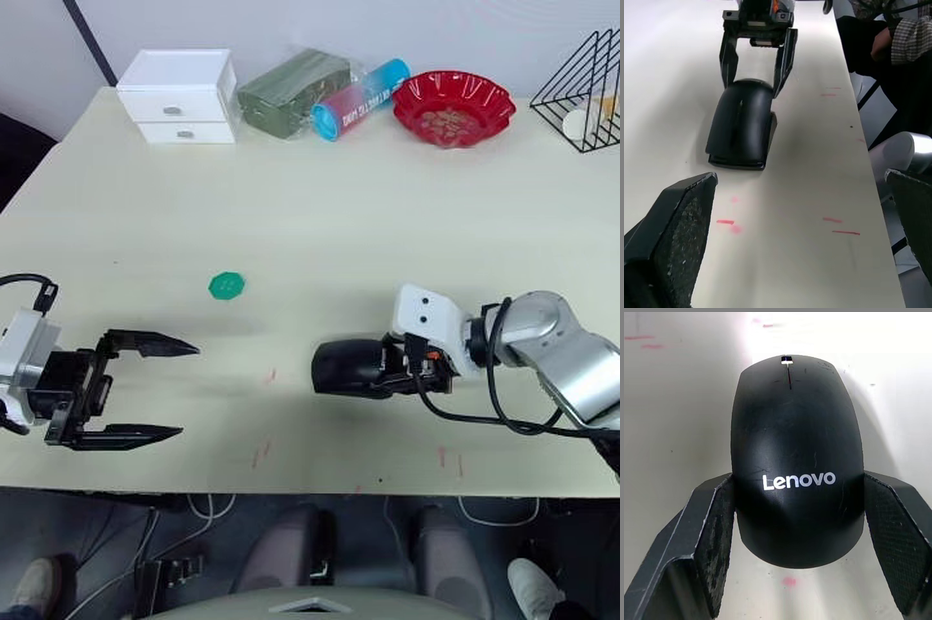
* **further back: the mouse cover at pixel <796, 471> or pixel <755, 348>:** pixel <755, 348>
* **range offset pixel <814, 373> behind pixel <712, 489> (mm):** 38
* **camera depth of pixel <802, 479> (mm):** 86
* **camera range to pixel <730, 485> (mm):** 89
